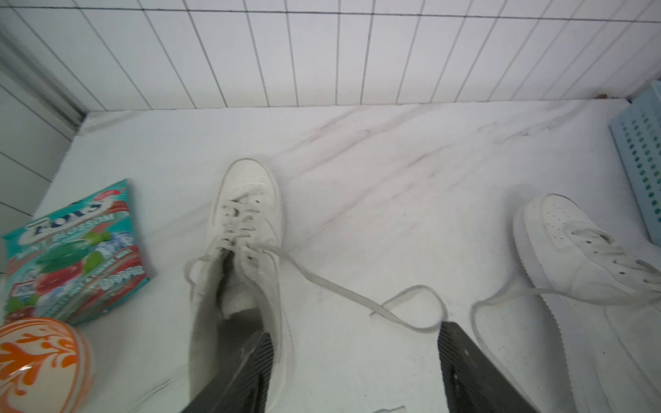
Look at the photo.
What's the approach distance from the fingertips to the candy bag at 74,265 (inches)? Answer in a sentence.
Along the tool axis, the candy bag at 74,265 sits beyond the tool tip by 5.3 in.
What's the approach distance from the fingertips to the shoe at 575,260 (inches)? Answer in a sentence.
Along the tool axis, the shoe at 575,260 sits beyond the tool tip by 5.7 in.
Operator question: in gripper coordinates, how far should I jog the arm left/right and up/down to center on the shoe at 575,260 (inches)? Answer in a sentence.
The sideways and vertical offset from the gripper's axis to the shoe at 575,260 is 10.3 in to the right and 3.1 in down.
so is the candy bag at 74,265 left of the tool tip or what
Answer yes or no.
yes
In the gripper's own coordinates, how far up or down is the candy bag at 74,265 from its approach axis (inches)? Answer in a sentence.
For the arm to point straight at the candy bag at 74,265, its up/down shift in the end effector's frame is 3.1 in down.
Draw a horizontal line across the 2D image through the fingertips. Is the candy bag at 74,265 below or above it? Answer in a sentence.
In the 2D image, the candy bag at 74,265 is above the fingertips.
